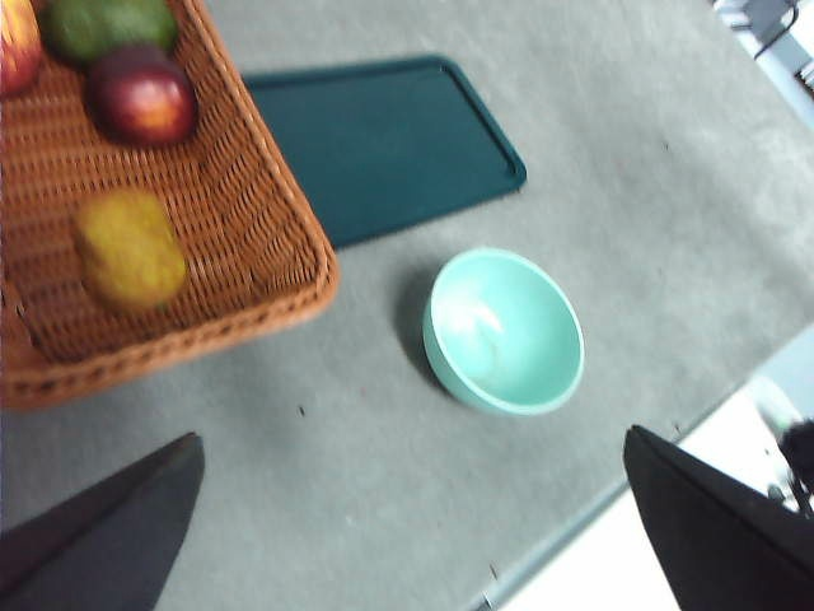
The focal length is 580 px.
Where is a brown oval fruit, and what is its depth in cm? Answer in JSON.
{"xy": [131, 248], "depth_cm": 30.8}
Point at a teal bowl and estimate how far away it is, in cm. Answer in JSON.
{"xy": [505, 331], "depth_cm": 45.9}
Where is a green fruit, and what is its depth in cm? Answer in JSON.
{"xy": [108, 26], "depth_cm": 36.5}
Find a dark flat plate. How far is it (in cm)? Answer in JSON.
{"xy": [375, 141], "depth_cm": 49.4}
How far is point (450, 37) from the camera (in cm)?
61.1
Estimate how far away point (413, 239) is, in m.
0.469
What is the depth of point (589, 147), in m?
0.624
